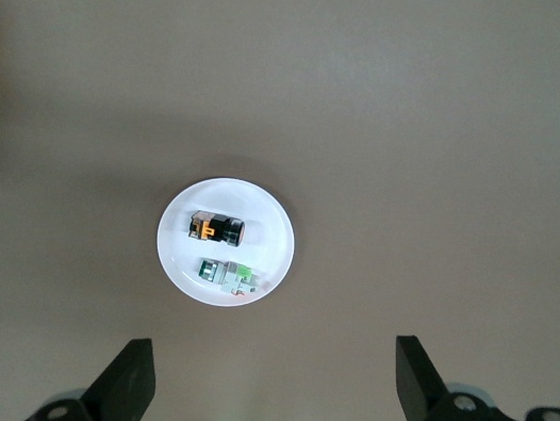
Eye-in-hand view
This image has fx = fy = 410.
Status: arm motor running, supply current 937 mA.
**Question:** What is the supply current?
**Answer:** 937 mA

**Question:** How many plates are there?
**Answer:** Just one

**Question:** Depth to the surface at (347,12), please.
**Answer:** Depth: 0.496m.

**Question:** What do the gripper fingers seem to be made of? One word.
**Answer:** Plastic

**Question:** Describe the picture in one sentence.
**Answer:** Two small objects, one black and orange and one pale with green parts, lie on a round white plate on a plain greyish-brown surface, with dark gripper fingers at the bottom corners.

